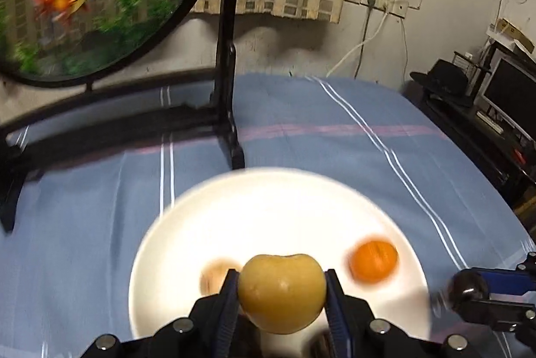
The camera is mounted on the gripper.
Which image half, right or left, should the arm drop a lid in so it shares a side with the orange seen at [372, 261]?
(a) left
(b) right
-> (b) right
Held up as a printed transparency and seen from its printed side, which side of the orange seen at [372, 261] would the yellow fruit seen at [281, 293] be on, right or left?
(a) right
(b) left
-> (b) left
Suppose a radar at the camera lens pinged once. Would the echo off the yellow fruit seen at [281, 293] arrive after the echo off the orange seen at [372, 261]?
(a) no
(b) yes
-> (a) no
